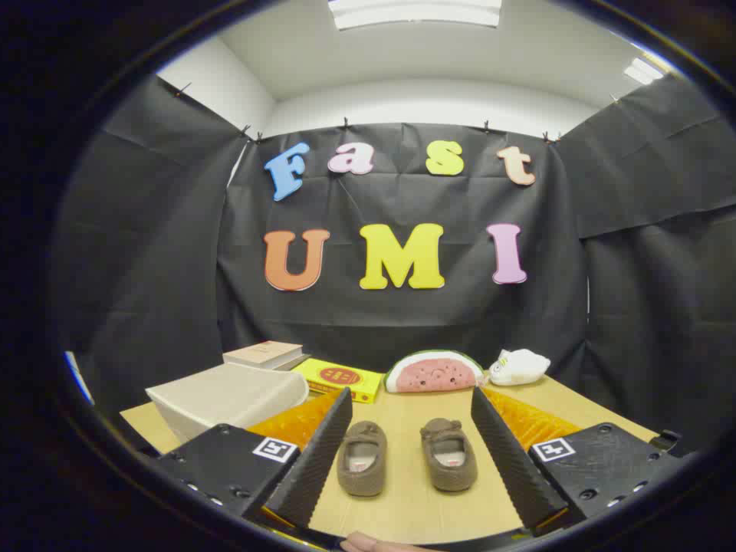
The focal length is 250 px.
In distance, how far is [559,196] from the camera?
903 millimetres

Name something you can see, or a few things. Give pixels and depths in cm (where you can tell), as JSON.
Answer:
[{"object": "white plush toy", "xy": [520, 366], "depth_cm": 57.4}, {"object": "cream storage box", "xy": [228, 395]}, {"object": "yellow box", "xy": [339, 377], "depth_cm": 69.3}, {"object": "watermelon-slice plush", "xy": [434, 372], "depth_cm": 64.3}, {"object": "wooden table", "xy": [413, 507]}, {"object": "beige book", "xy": [264, 353], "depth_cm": 76.2}]

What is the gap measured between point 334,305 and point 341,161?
2.829 ft

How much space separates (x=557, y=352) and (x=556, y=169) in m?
1.107

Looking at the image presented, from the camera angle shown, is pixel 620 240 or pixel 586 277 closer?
pixel 620 240

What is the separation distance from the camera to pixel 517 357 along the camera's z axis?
0.597 metres

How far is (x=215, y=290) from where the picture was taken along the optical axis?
3.666 ft

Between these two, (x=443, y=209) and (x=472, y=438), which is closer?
(x=472, y=438)

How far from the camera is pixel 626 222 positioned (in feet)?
1.804

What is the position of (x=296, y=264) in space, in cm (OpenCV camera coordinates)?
(-34.2, -6.4, 113.6)

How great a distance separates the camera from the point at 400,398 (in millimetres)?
639

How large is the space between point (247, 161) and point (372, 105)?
955mm

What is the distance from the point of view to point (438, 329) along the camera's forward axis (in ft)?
3.146

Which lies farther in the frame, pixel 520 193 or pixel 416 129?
pixel 416 129

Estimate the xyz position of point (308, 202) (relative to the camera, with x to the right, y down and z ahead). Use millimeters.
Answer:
(-320, -429, 1198)

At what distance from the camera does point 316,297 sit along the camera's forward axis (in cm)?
108.2

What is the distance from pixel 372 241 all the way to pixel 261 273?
58.1 cm

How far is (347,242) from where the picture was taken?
1108 millimetres
